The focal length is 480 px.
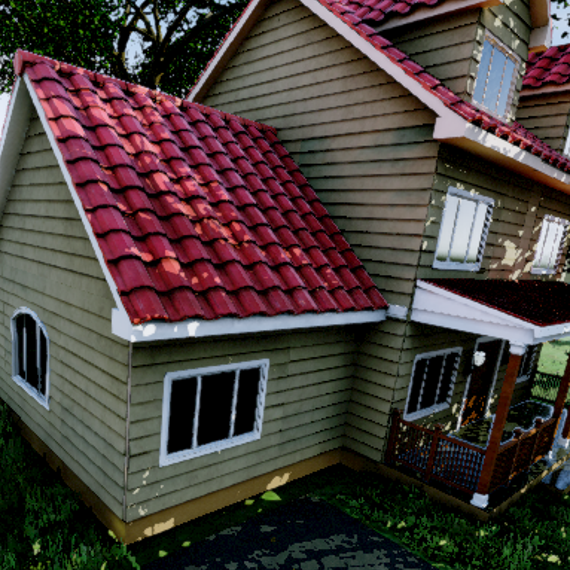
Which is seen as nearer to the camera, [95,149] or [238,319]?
[238,319]

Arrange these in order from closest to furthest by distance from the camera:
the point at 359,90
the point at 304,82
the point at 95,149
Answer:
1. the point at 95,149
2. the point at 359,90
3. the point at 304,82

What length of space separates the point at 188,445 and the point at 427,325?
5145 mm

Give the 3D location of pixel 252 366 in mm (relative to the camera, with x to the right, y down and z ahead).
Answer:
(-539, 1312, 7390)

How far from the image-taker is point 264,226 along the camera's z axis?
26.3 feet

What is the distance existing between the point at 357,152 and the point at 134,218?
490cm

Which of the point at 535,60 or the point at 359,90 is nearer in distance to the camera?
the point at 359,90

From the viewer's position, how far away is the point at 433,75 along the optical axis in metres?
9.18

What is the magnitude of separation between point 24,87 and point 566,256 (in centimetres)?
1526

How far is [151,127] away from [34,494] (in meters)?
6.11

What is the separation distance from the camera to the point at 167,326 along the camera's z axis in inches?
217

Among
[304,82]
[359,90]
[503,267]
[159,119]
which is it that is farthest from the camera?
[503,267]

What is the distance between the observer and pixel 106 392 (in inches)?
244

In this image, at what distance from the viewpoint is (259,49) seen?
37.4 ft

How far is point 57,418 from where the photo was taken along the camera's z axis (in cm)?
746

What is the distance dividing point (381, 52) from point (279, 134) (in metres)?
2.70

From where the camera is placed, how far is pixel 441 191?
886 cm

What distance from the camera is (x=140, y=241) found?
609cm

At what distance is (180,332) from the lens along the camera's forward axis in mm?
5665

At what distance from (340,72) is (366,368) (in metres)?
5.61

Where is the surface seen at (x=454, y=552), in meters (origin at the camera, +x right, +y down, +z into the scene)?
(2.54, 4.05, 7.00)

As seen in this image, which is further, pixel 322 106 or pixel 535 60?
pixel 535 60

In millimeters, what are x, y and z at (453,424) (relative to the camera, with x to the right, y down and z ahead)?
(3832, 3298, 11222)
